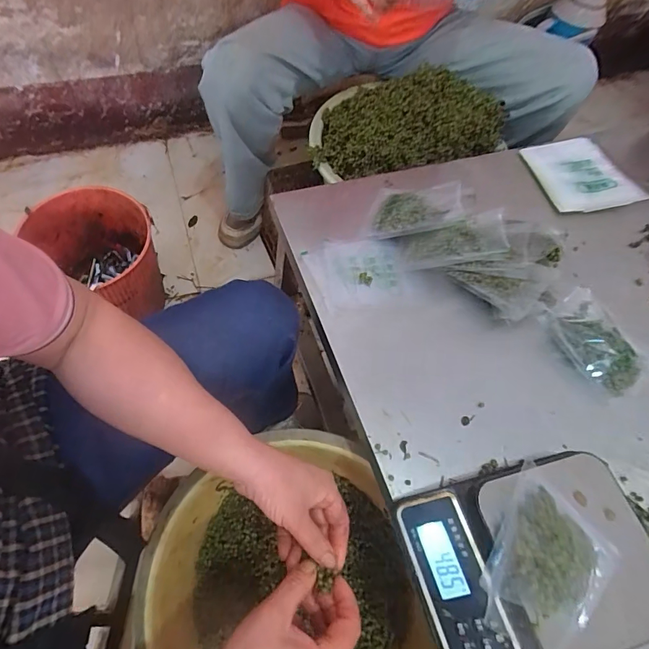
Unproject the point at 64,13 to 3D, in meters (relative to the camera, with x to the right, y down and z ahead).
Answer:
(-0.649, -0.771, 0.900)

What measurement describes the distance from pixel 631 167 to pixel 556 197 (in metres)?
0.222

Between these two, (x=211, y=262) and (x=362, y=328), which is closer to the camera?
(x=362, y=328)

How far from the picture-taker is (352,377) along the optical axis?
501mm

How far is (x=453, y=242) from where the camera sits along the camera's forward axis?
1.829 ft

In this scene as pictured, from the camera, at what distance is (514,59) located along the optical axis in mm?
881

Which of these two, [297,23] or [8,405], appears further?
[297,23]

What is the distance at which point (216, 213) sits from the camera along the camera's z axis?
114.4cm

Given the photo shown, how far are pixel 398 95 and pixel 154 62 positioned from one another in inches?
31.45

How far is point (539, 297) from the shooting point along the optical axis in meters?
0.546

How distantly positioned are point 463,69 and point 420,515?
90.0cm

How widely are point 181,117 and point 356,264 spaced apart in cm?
107.5

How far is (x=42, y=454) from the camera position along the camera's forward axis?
0.352 metres

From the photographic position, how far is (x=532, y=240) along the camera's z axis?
55.1 cm

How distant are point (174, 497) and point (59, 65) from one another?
3.885 feet

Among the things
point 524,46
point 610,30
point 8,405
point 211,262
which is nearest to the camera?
point 8,405

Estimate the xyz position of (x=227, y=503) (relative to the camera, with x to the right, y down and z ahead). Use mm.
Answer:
(-147, 261, 584)

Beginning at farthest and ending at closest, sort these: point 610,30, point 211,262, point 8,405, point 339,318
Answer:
point 610,30 > point 211,262 > point 339,318 > point 8,405

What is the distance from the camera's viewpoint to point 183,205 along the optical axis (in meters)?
1.160

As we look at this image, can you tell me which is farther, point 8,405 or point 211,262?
point 211,262

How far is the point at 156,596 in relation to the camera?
471 mm

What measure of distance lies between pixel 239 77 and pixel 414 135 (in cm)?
33.1

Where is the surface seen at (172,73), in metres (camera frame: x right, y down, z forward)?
(-0.467, -0.760, 1.153)
